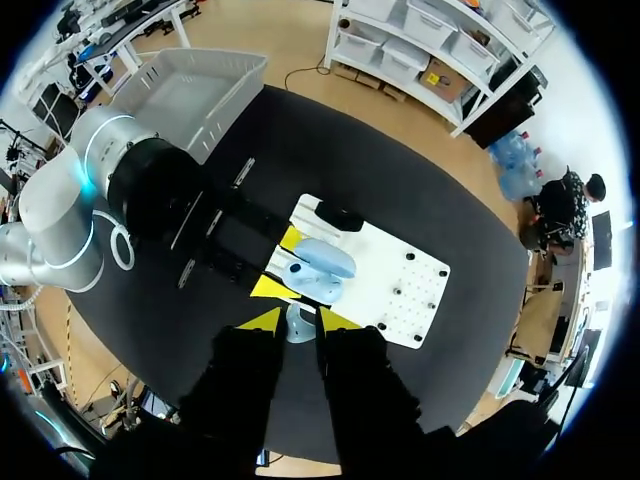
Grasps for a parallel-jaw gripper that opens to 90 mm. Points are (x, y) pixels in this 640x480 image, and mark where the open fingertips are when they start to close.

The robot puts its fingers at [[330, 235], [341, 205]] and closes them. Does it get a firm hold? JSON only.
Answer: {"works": true}

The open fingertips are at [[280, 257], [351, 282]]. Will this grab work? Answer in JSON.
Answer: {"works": true}

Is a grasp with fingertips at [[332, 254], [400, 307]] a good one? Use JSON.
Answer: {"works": false, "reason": "finger_hits_object"}

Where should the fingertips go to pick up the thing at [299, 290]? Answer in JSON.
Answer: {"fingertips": [[278, 251], [352, 289]]}

